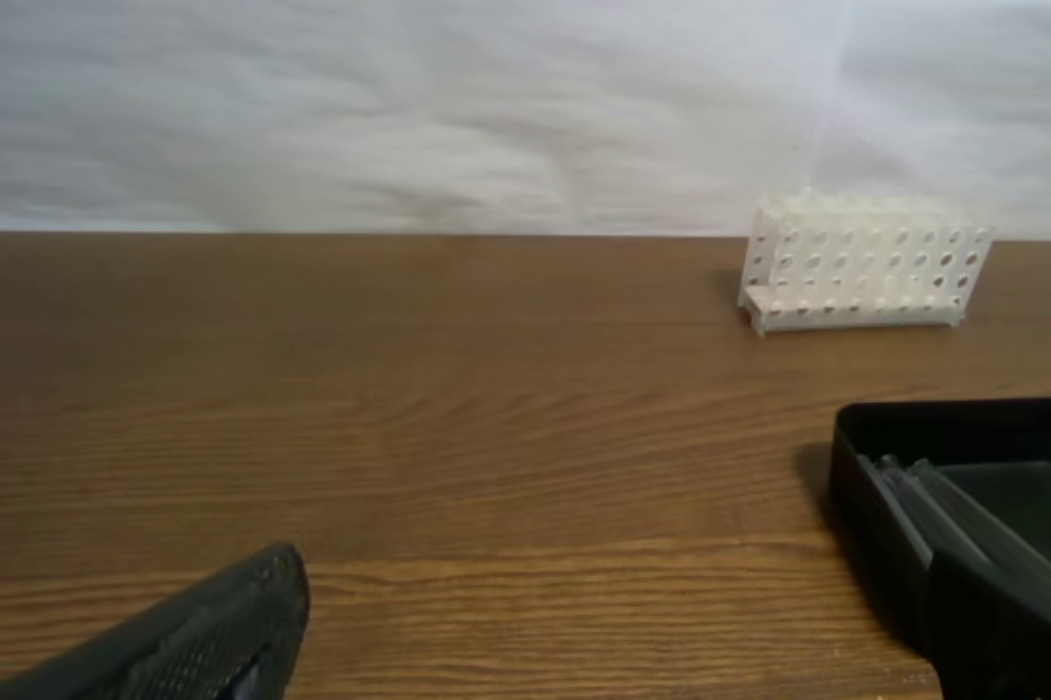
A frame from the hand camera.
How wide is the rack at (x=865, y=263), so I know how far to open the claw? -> 9.8 centimetres
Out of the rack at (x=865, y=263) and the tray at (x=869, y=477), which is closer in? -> The tray
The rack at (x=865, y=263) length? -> 17.8 centimetres
